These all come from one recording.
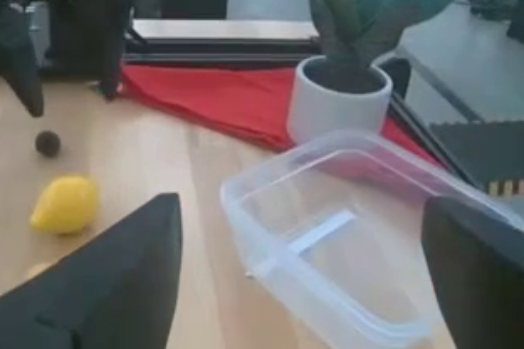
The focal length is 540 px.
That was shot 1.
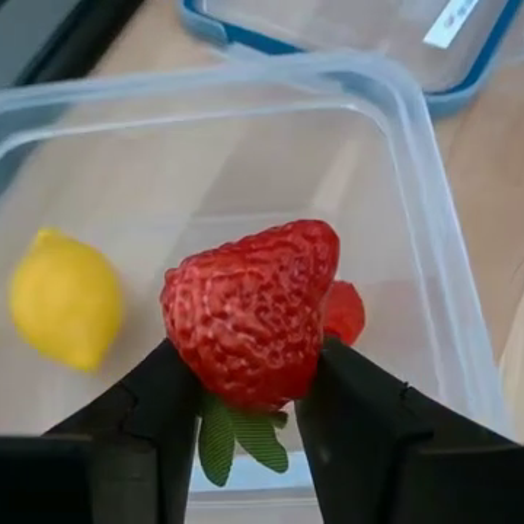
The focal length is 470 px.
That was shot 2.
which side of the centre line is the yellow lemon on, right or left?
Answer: left
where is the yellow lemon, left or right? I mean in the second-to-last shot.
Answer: left
